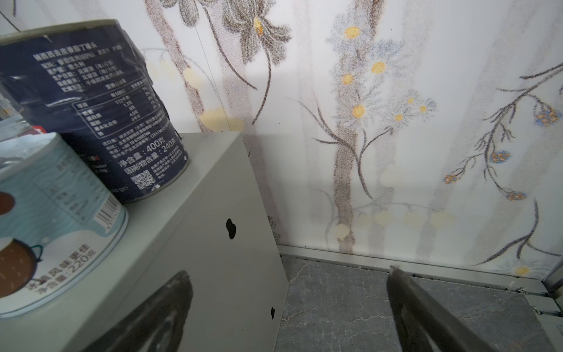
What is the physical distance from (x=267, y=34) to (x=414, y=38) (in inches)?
7.36

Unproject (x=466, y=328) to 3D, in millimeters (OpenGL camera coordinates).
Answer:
(55, -46, -61)

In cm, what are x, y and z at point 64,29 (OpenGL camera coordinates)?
(-11.6, 6.7, -10.3)

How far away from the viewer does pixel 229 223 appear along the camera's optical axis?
20.9cm

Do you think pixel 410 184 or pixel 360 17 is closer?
pixel 360 17

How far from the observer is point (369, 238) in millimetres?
450

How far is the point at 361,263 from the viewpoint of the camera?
455mm

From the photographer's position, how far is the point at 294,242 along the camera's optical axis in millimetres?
526

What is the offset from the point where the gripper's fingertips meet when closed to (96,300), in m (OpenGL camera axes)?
(-0.099, -0.013, -0.008)

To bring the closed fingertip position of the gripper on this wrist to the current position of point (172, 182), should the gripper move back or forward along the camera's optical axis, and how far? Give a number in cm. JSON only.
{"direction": "forward", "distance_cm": 7.3}

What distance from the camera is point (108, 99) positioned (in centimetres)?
12.2

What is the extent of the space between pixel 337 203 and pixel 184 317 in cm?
36.0

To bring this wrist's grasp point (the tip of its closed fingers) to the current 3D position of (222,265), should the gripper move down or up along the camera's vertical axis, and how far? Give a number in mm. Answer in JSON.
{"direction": "down", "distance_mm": 41}

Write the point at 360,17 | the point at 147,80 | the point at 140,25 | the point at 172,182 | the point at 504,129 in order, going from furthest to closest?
the point at 140,25 → the point at 504,129 → the point at 360,17 → the point at 172,182 → the point at 147,80

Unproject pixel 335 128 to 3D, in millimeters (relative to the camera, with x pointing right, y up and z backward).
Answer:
(77, 63, -330)

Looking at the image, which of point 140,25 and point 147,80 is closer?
point 147,80

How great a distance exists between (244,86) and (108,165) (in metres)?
0.233

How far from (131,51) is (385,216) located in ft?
1.437

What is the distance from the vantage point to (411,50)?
248 mm

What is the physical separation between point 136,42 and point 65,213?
13.14 inches

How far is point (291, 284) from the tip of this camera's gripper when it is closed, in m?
0.387

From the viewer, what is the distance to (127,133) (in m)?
0.134

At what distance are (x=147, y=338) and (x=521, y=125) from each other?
424mm

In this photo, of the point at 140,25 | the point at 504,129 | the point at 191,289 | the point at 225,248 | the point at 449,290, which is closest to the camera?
the point at 191,289

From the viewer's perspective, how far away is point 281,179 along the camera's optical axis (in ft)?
1.376

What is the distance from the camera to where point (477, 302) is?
360mm

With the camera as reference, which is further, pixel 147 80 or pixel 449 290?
pixel 449 290
